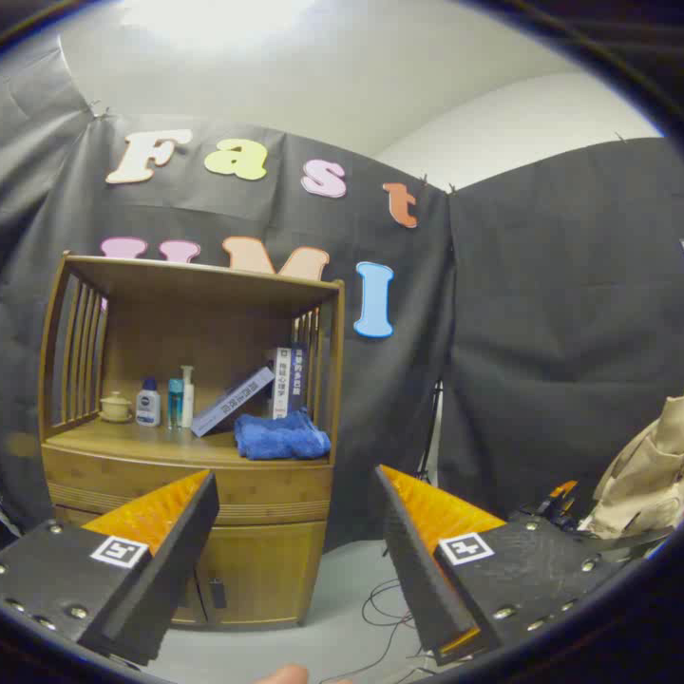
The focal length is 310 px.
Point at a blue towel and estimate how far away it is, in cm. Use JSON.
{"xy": [285, 438], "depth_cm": 53.2}
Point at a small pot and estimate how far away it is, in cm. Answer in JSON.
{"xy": [116, 407], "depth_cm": 65.2}
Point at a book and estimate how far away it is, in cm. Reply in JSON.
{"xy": [238, 395], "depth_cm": 68.8}
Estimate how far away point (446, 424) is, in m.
1.109
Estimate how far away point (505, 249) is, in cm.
94.4
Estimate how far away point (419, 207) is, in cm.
113.1
